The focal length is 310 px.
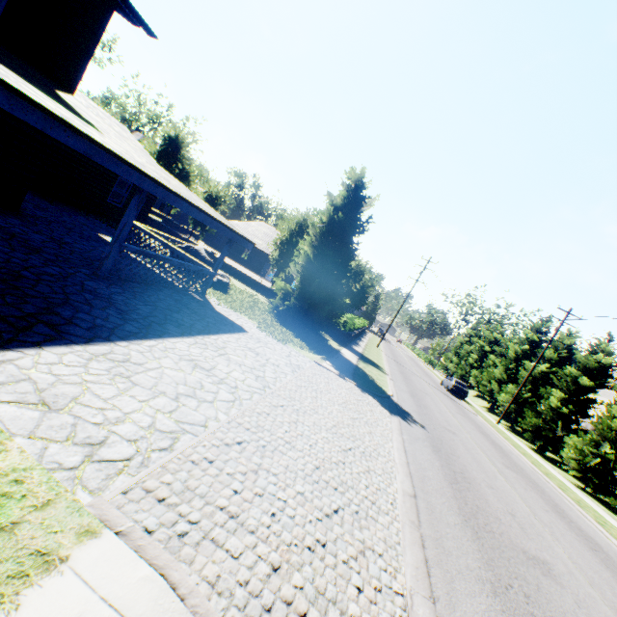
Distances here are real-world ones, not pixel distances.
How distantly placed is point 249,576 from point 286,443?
8.29 ft

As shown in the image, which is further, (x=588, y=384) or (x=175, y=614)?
(x=588, y=384)

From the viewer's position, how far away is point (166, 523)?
9.41ft

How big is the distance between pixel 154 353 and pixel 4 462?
10.8 feet

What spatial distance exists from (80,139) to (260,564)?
7.11 m

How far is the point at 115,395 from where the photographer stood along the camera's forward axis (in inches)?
165

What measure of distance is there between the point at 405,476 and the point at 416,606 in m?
3.27

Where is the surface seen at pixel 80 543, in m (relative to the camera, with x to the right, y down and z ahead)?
(-1.71, 1.76, 2.31)

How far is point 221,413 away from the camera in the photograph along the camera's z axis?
205 inches

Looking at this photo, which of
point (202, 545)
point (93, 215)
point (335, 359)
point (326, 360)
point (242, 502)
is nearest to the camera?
point (202, 545)

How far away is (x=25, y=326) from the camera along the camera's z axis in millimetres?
4547

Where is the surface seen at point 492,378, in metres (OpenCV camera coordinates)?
(21.38, 8.14, 35.91)

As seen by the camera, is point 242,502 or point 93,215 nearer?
point 242,502

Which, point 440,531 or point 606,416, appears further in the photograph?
point 606,416

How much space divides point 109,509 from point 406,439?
838 centimetres

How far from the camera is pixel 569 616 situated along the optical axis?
5062 millimetres

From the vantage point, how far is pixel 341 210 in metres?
18.1

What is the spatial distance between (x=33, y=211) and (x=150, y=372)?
33.0ft

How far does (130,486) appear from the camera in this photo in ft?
10.0

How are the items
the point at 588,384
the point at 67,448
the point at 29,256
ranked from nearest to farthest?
the point at 67,448, the point at 29,256, the point at 588,384

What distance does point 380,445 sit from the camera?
7547 mm

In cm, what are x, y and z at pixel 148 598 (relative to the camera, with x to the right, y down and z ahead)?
(-114, 207, 221)

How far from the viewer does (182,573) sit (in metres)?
2.48
